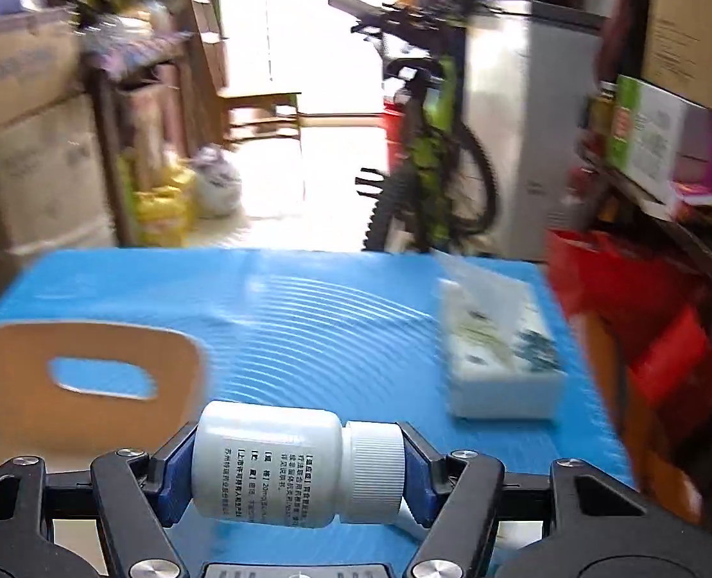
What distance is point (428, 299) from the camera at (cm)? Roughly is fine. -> Around 52 cm.
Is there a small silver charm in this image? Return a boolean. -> False
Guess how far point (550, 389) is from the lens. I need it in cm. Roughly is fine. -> Depth: 35 cm.
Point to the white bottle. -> (277, 469)
